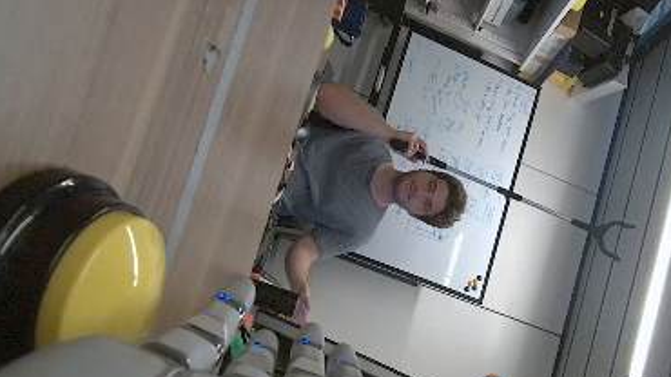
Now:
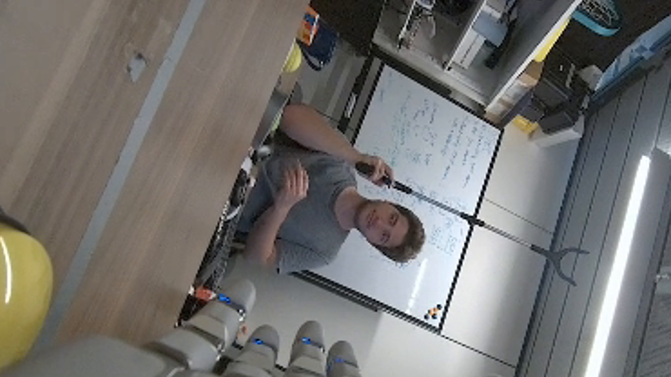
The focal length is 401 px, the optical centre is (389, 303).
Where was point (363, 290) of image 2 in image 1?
[402, 267]
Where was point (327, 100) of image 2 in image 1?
[356, 75]
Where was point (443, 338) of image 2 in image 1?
[483, 309]
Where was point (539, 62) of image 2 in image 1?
[577, 11]
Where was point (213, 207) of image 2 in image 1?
[268, 192]
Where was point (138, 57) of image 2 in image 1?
[211, 48]
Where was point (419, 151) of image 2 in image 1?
[452, 119]
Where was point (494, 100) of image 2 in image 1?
[529, 58]
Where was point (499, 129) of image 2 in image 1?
[535, 88]
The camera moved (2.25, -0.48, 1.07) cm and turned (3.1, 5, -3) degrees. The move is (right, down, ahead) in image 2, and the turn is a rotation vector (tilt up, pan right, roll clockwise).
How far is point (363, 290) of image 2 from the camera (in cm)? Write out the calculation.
In image 1: (402, 267)
Lens distortion: small
Corrected for the turn = (402, 267) rotated by (-3.1, -5, 3) degrees = (368, 289)
Shift in x = 368 - 363 = 5 px, too small to triangulate
Depth by eye: about 206.1 cm
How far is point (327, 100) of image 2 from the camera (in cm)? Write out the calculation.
In image 1: (356, 75)
Lens distortion: small, but non-square pixels can throw off triangulation
Depth by eye: about 213.9 cm
